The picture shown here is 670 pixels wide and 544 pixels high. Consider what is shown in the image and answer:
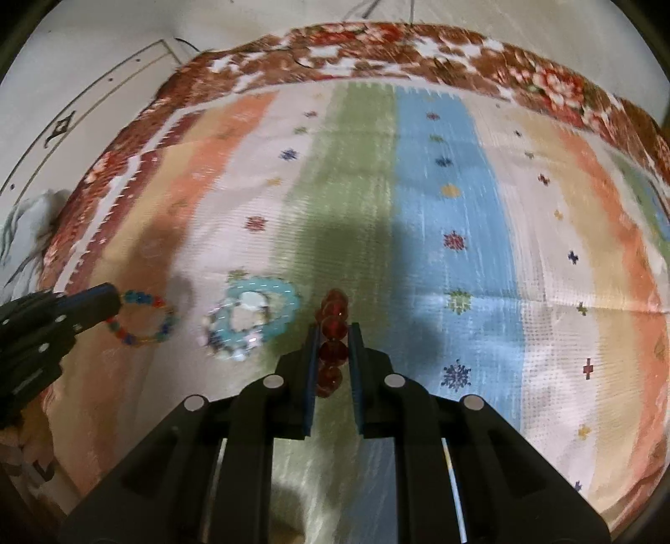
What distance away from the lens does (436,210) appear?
232 millimetres

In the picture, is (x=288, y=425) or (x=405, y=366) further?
(x=405, y=366)

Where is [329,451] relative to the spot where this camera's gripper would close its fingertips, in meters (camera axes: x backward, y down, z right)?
(-0.016, 0.088, -0.005)

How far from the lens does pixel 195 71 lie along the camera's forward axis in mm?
566

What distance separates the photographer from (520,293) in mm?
179

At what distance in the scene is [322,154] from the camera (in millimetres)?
292

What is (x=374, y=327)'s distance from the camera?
0.187 meters

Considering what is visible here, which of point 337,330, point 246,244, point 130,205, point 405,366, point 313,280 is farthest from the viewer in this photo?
point 130,205

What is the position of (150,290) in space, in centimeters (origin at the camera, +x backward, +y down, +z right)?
(-22.6, 2.1, -20.0)

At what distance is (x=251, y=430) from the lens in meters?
0.057

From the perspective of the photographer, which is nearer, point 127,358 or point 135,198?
point 127,358

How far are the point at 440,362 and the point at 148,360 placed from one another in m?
0.256

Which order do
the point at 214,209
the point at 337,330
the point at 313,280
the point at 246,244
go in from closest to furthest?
the point at 337,330
the point at 313,280
the point at 246,244
the point at 214,209

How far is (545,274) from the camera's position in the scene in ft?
0.596

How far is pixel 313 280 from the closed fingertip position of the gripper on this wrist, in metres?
0.089

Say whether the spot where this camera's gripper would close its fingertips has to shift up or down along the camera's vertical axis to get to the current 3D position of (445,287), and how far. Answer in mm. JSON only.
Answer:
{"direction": "up", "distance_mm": 23}

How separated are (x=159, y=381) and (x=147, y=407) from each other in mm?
31

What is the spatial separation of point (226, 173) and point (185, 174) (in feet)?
0.280

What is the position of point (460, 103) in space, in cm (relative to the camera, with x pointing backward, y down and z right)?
(-33.9, -29.3, 22.0)

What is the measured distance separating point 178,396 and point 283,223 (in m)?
0.190

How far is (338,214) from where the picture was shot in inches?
9.57

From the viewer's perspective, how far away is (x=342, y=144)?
299 millimetres

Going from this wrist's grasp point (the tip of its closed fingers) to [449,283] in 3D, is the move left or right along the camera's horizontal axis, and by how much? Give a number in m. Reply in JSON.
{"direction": "right", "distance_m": 0.092}

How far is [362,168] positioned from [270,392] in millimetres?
257

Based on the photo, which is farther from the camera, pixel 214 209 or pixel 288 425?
pixel 214 209

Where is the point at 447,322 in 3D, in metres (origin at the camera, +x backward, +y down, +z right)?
(-0.180, 0.039, 0.086)

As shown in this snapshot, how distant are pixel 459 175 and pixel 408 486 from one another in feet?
0.949
